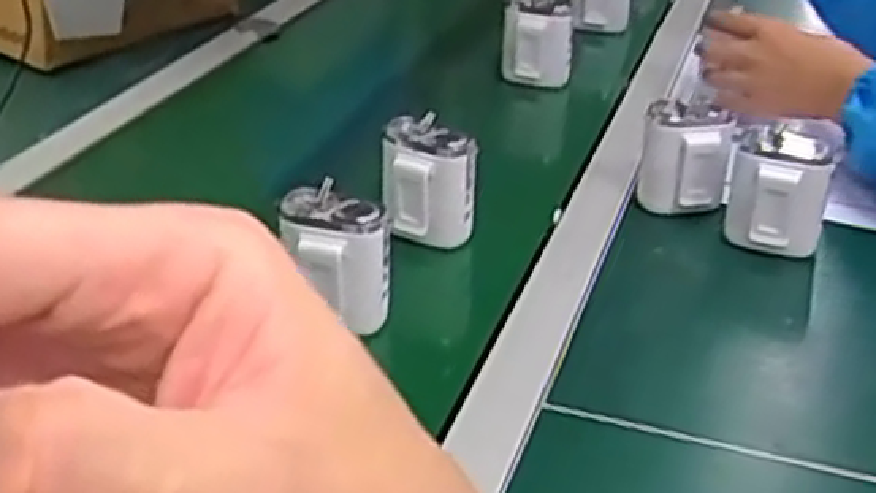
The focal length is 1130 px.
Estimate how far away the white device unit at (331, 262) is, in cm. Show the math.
Edges: (284, 195), (386, 318)
True size: about 9.9 cm
Size in the image = sqrt((386 - 284)^2 + (318 - 195)^2) = 160 px
Distance from the camera = focal length * true size / size in the image = 1130 * 9.9 / 160 = 69.9 cm
